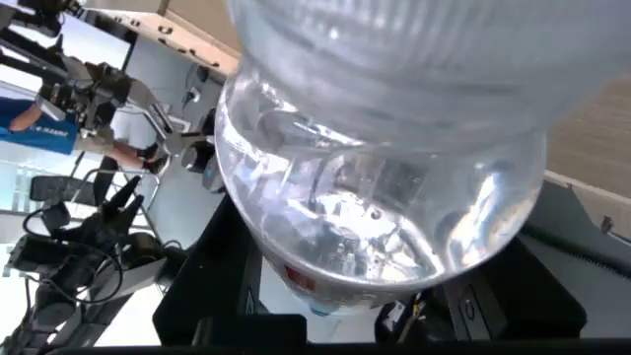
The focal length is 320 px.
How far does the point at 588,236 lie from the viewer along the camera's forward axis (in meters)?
0.855

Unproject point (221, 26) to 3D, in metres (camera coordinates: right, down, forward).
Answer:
(-0.266, -0.415, 0.887)

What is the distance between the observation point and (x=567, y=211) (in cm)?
89.8

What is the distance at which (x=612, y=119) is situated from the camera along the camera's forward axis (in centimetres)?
35.2

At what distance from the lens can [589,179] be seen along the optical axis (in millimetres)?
352

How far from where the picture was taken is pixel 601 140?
354mm

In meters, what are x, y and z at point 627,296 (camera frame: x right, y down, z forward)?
(0.764, 0.302, 0.780)

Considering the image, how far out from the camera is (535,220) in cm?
95.1

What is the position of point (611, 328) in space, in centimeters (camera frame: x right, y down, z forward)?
(73.7, 38.8, 79.1)

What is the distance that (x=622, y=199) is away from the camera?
0.330 metres

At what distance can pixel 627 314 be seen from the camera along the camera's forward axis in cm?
77.3

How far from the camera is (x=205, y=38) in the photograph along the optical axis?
90.3 cm
